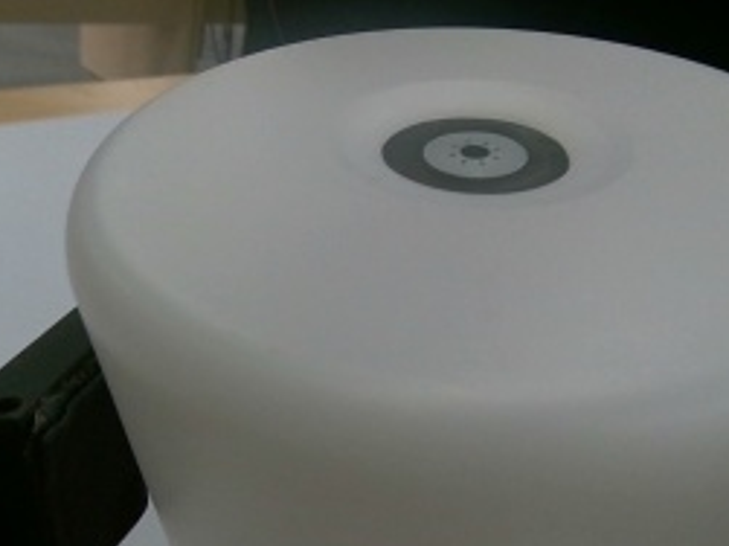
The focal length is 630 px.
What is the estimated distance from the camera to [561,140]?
65mm

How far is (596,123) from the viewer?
67 millimetres

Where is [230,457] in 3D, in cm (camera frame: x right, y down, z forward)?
(-1.0, 1.4, 4.9)

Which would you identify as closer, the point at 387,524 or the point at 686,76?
the point at 387,524

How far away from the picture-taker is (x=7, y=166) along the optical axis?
0.345 meters

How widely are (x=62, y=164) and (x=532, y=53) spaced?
34.3 cm

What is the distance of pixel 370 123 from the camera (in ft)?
0.219

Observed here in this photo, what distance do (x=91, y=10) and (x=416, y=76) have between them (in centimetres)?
187.5

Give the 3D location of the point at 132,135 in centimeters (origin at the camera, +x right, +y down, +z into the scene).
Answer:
(-2.4, -1.4, 6.6)

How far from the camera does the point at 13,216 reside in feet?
1.014

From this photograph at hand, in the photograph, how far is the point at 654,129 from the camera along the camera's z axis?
0.066 metres

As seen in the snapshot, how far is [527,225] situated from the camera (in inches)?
2.10

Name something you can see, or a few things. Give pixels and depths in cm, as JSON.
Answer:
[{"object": "cup", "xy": [495, 358], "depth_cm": 4.4}]

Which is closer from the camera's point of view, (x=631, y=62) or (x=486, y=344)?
(x=486, y=344)

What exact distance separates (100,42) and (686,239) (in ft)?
6.884

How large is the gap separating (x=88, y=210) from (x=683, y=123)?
0.060 metres

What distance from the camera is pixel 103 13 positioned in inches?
67.08
